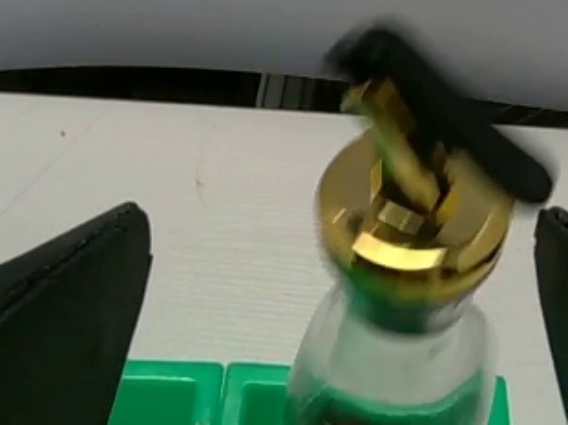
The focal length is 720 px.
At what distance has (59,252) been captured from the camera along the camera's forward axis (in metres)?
0.120

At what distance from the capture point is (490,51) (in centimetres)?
46.8

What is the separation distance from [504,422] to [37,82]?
1.383 ft

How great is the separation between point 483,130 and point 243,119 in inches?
15.90

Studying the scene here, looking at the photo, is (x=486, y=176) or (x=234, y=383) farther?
(x=234, y=383)

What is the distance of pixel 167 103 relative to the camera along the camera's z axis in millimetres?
533

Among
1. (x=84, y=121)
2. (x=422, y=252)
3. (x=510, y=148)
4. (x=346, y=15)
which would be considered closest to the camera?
(x=510, y=148)

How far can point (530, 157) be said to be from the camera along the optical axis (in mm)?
100

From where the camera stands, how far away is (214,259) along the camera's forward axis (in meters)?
0.438

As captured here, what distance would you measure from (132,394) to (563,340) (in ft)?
0.768

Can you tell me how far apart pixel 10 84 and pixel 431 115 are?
51.4cm

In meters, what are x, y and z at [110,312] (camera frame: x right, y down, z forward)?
(-0.031, 0.018, 0.135)

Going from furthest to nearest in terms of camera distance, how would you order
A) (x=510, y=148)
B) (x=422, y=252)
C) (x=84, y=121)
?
1. (x=84, y=121)
2. (x=422, y=252)
3. (x=510, y=148)

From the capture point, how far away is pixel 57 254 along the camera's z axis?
119 millimetres

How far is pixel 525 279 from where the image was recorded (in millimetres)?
415

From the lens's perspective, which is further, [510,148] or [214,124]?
[214,124]

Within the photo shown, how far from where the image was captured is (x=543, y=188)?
0.100m

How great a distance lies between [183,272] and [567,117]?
0.290 meters

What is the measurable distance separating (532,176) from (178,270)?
0.351 metres

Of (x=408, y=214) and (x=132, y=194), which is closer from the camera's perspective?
(x=408, y=214)

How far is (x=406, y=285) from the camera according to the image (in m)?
0.122

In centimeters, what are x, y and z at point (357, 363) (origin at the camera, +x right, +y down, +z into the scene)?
(1.7, 3.3, 16.1)

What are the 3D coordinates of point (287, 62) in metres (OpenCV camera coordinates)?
(0.003, -0.109, 0.515)
